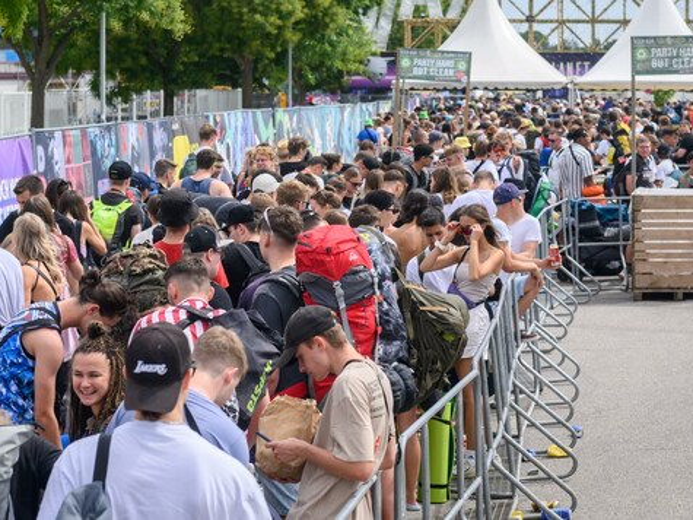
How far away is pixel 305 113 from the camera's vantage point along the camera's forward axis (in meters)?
35.7

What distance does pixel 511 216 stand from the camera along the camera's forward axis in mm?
13439

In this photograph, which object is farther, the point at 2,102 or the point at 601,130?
the point at 2,102

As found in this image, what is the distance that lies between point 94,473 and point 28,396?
99.3 inches

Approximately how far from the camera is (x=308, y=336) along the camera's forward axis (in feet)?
21.4

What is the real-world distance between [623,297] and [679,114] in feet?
116

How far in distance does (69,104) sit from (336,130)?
1711 cm

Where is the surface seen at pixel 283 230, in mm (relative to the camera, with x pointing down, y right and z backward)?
(-150, -314, -8324)

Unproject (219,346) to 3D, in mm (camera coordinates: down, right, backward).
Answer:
(301, -440, -5759)

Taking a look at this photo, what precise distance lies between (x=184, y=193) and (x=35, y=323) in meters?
2.68

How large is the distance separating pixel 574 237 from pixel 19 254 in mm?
11895

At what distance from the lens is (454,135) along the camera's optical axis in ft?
113

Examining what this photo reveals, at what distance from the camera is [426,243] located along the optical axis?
1133cm

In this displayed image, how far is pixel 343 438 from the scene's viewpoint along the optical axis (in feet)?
20.7

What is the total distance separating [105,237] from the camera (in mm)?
13445

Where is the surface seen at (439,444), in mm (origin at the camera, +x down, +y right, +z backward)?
(994, 503, -8963)

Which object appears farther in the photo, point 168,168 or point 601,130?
point 601,130

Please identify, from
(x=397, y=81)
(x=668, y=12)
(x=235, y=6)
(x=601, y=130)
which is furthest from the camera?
(x=235, y=6)

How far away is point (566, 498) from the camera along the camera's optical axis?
10.5 metres

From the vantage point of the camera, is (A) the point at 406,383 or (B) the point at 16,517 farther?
(A) the point at 406,383

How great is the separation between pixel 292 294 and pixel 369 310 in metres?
0.40

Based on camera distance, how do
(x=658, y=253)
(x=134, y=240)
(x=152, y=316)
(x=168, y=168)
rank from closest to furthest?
(x=152, y=316)
(x=134, y=240)
(x=168, y=168)
(x=658, y=253)

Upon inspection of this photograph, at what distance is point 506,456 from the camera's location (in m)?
10.9
